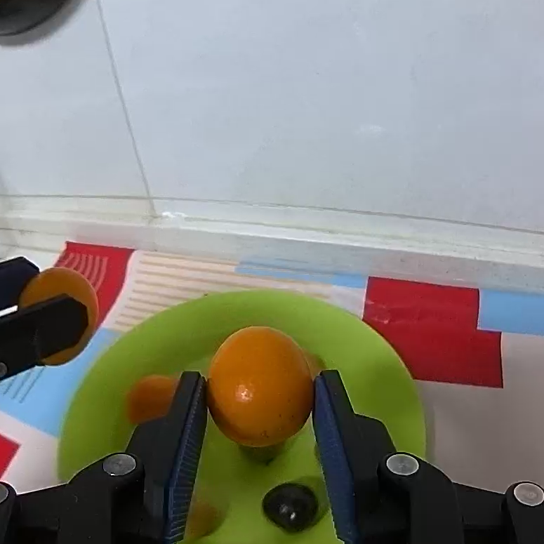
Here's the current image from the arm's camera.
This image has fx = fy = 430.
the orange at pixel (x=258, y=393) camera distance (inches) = 4
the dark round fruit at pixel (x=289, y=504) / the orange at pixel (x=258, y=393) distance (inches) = 5
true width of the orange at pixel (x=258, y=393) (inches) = 1
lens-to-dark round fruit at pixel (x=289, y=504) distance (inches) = 7
